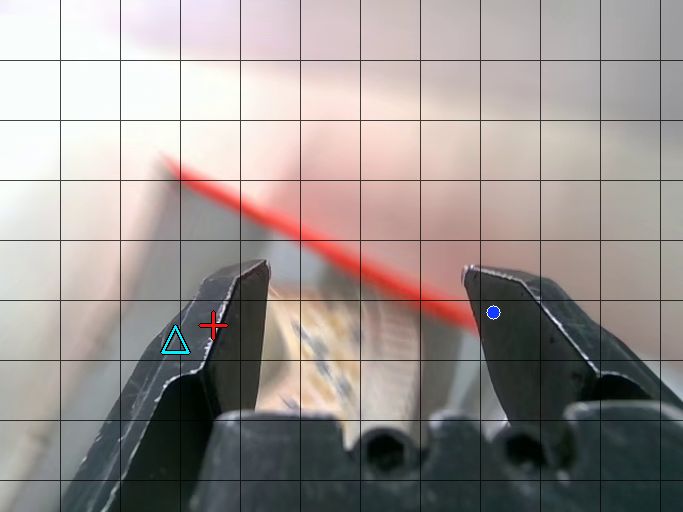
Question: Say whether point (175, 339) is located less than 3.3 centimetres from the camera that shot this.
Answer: No

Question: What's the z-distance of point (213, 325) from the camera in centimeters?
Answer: 7 centimetres

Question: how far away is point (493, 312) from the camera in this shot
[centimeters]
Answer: 9 centimetres

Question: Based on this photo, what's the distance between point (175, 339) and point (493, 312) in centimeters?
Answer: 6 centimetres

